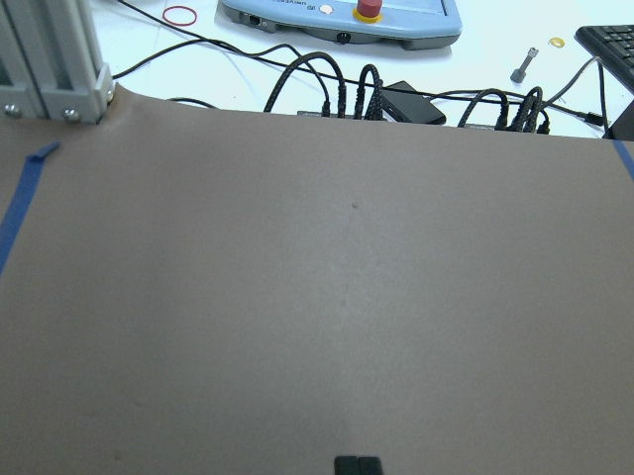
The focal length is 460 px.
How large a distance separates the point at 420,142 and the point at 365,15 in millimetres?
293

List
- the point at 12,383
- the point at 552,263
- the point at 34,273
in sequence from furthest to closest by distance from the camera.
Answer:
the point at 552,263
the point at 34,273
the point at 12,383

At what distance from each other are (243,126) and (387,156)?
99 millimetres

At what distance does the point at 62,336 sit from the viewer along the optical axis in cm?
20.8

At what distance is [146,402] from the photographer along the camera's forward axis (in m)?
0.198

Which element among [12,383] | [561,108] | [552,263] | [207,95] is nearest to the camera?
[12,383]

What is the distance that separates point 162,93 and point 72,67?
0.231 meters

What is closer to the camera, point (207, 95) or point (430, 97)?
point (207, 95)

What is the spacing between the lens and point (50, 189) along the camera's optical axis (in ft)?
0.828

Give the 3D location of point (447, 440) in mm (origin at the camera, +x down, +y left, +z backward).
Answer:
(93, -58, -207)

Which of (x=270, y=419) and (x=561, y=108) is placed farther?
(x=561, y=108)

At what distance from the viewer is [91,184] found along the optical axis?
0.259 metres

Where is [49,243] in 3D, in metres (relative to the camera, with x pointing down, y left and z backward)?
(0.004, 0.138, -0.234)

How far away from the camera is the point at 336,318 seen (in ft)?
0.768

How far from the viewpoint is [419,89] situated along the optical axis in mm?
533

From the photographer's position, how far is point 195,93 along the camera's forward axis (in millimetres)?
477

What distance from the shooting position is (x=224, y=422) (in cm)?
19.8

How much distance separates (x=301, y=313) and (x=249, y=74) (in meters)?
0.356

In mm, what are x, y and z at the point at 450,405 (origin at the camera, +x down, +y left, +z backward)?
(80, -63, -217)

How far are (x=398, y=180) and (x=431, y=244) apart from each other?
0.051m

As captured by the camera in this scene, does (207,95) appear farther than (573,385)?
Yes

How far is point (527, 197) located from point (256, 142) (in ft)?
0.602

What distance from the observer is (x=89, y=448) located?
0.606 feet
